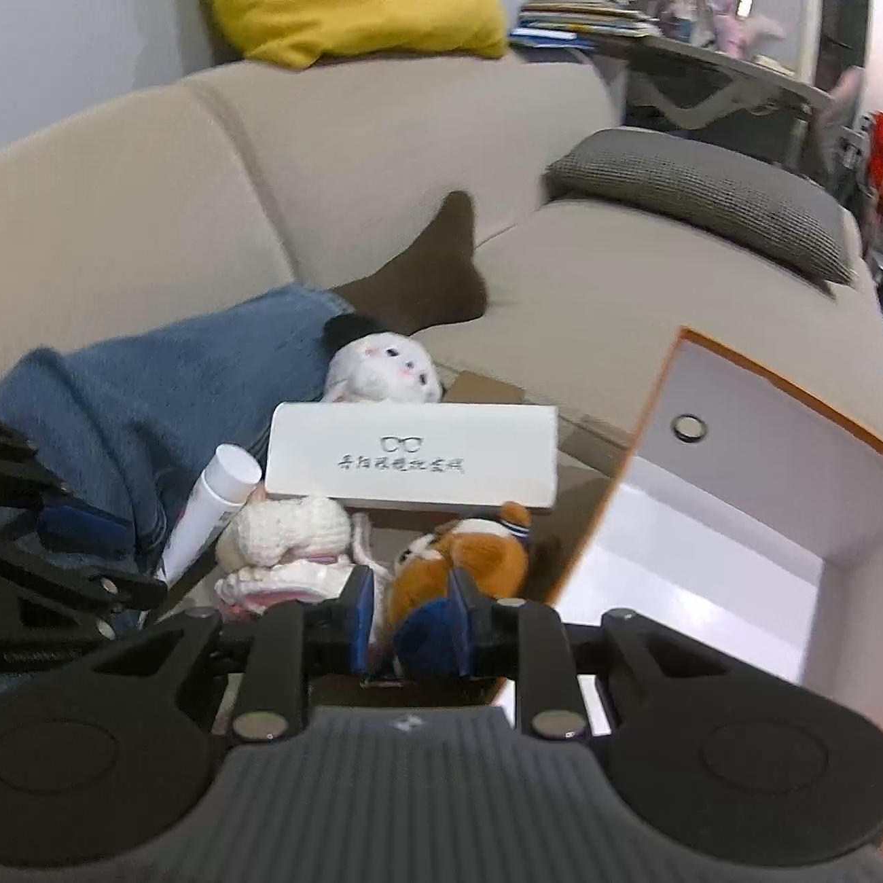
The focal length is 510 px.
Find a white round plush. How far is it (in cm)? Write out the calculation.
Location: (382, 370)
Edges: (328, 366), (435, 368)
Size in pixels = sqrt((435 - 328)^2 + (368 - 366)^2) = 107 px
Actual size: about 7.0 cm
Depth = focal length * actual size / size in pixels = 510 * 7.0 / 107 = 33.4 cm
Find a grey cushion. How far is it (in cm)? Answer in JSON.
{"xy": [704, 197], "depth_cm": 60.3}
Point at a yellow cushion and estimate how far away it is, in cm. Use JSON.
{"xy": [351, 26], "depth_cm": 39.0}
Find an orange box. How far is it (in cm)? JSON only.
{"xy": [725, 543], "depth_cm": 30.1}
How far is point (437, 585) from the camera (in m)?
0.193
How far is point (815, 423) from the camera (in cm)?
22.6
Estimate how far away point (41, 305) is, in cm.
28.6
